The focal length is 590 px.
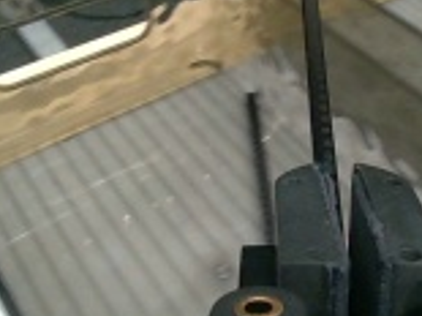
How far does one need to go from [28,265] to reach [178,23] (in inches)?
5.61

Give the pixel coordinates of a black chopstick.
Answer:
[317, 83]

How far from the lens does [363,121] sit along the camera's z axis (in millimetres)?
245

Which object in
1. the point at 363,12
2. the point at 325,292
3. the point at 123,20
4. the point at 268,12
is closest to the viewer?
the point at 325,292

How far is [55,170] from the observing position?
297 mm

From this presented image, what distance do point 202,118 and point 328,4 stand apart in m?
0.09

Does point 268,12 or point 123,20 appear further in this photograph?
point 123,20

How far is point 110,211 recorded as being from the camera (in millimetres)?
277

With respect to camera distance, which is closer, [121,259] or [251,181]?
[121,259]

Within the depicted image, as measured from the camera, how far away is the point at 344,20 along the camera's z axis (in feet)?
0.89

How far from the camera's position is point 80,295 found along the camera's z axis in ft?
0.81

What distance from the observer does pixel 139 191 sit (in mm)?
284

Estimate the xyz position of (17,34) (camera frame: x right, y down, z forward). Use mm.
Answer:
(-85, -55, 280)

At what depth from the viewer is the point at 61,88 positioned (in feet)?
1.00

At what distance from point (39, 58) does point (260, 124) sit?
0.11 metres

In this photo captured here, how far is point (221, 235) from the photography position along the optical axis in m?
0.26

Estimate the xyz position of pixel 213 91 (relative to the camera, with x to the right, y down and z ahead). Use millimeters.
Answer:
(3, -36, 329)

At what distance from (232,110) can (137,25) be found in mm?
64
